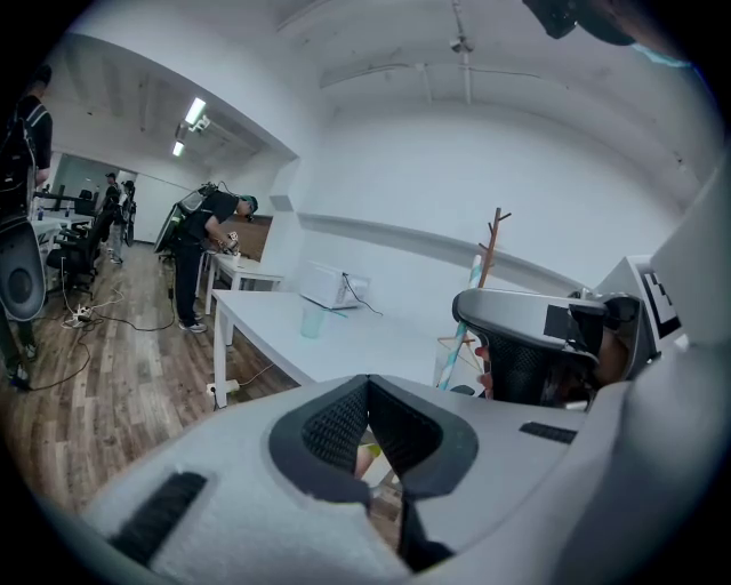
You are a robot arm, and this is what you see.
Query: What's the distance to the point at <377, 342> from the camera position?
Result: Roughly 0.795 metres from the viewpoint.
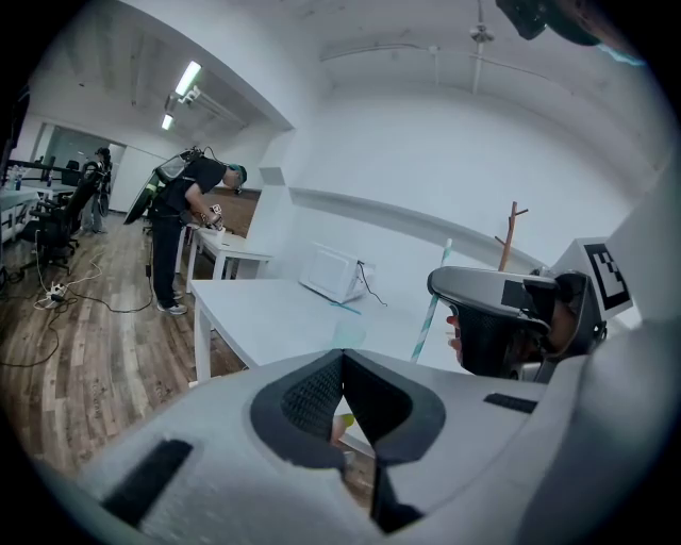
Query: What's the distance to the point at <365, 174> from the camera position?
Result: Roughly 1.238 metres from the viewpoint.
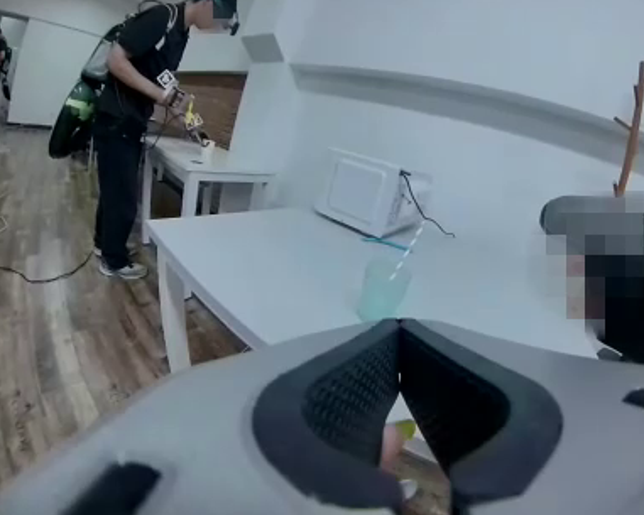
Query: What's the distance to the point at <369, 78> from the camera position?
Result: Roughly 1.265 metres from the viewpoint.
